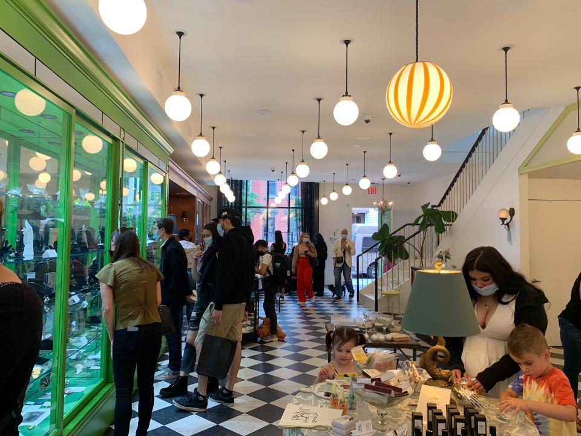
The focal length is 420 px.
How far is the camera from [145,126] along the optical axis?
16.8 feet

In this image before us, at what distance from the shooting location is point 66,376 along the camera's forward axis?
3148 mm

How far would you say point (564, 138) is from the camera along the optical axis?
5.91m

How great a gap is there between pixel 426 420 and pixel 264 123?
6107mm

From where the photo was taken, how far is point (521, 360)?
2178 mm

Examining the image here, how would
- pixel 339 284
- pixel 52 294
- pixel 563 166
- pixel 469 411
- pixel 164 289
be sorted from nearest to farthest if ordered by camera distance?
pixel 469 411, pixel 52 294, pixel 164 289, pixel 563 166, pixel 339 284

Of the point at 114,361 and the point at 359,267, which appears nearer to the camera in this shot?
the point at 114,361

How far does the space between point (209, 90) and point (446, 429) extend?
502cm

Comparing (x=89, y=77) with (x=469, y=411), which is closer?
(x=469, y=411)

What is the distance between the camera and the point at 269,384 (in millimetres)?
4629

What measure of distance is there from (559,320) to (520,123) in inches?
156

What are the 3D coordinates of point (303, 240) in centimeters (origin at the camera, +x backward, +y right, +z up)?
(-1023, 32, -54)

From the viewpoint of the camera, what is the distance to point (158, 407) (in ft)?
12.9

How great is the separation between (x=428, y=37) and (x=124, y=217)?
350 cm

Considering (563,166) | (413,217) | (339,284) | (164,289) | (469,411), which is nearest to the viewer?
(469,411)

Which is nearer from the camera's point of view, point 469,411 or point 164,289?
point 469,411

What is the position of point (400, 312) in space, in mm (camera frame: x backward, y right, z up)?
(-9531, 2488, -2145)

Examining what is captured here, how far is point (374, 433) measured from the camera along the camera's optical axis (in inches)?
71.1

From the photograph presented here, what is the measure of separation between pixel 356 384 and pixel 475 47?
3570 mm

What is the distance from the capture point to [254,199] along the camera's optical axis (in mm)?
15984

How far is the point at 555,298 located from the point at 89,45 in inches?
283

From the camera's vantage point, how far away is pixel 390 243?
9.88 m

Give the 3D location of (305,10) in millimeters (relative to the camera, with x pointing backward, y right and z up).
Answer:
(-3539, 125, 1743)
